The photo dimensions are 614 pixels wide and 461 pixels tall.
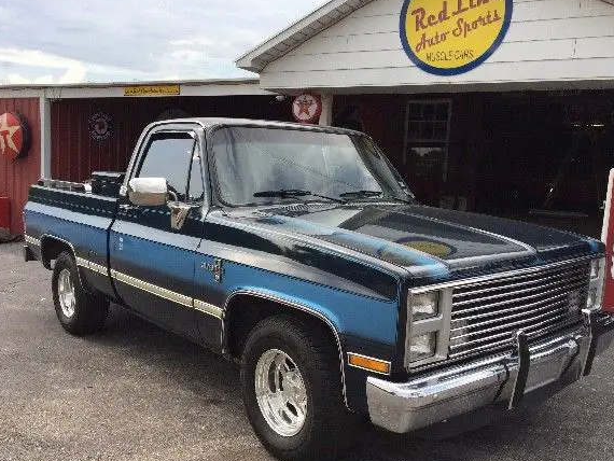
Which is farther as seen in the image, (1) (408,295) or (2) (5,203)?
(2) (5,203)

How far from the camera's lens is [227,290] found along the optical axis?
3572 millimetres

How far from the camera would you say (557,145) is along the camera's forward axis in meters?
12.8

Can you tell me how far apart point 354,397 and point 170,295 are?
1.66 metres

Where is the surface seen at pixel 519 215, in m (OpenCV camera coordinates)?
(4.37, -0.30, 12.84)

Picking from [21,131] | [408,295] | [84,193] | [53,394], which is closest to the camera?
[408,295]

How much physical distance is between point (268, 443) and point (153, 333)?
2.78 m

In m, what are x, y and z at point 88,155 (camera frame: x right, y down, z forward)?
(-4.53, -1.55, 13.20)

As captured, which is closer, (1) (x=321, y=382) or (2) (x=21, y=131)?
(1) (x=321, y=382)

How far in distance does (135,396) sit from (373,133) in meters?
9.35

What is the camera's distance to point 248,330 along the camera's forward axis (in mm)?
3703

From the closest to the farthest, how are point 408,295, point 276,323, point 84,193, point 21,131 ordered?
point 408,295 → point 276,323 → point 84,193 → point 21,131

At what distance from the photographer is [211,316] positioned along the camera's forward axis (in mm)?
3738

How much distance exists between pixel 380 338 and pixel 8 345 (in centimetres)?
397

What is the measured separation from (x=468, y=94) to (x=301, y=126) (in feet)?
27.1

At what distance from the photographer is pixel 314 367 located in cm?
306

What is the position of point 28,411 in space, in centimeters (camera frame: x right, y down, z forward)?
(-176, 114, 401)

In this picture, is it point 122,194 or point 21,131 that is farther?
point 21,131

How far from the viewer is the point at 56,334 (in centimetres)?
582

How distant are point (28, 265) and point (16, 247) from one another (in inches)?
92.9

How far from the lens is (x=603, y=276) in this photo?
12.7ft

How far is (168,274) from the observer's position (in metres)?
4.09

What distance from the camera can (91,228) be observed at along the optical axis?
5.10 m
